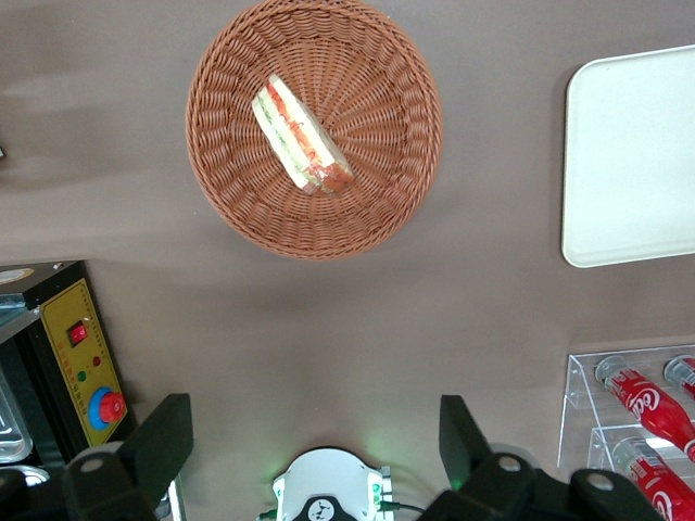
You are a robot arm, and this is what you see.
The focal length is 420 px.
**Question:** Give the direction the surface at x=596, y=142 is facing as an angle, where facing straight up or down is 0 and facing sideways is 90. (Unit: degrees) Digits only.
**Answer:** 0

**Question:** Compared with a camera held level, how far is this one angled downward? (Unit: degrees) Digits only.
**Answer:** 70

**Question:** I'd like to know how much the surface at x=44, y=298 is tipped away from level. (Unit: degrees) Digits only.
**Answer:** 86

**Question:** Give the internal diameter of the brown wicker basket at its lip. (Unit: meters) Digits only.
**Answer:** 0.274

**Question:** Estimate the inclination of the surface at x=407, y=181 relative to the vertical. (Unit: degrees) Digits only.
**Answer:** 28

